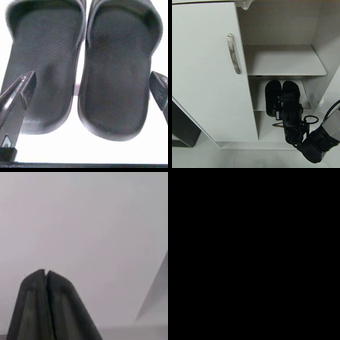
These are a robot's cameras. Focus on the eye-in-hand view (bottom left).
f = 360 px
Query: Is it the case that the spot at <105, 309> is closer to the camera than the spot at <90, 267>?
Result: No
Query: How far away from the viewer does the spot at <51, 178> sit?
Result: It's roughly 13.5 inches from the lens.
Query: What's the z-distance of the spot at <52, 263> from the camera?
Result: Estimated at 16.6 inches.
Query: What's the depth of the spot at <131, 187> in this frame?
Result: Estimated at 14.5 inches.
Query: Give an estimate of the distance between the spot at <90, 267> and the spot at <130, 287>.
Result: Straight line: 2.9 inches.
